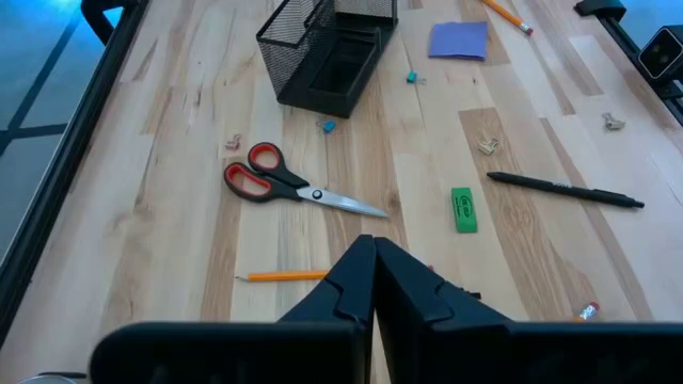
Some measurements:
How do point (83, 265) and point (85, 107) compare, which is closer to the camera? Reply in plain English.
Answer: Between point (83, 265) and point (85, 107), the lens is nearest to point (83, 265).
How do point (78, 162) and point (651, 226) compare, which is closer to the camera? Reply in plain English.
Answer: Between point (78, 162) and point (651, 226), the lens is nearest to point (651, 226).
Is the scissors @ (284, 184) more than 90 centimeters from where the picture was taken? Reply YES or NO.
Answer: NO.
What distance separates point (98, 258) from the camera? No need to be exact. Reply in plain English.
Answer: Judging by eye, point (98, 258) is 37 centimeters from the camera.
